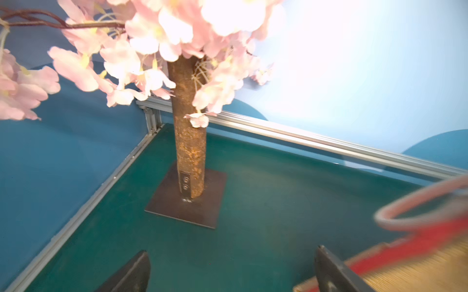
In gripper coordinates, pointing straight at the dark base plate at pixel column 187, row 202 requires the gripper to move down.
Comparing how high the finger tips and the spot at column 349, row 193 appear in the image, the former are lower.
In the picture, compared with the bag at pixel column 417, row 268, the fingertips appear higher.
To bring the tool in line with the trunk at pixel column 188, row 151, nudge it left.
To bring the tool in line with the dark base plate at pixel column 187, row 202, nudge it left.
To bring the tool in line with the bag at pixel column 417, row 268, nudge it right.
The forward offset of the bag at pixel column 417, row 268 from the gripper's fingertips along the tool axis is 20 mm.
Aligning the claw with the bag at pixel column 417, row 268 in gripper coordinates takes 156 mm to the right and 51 mm down.
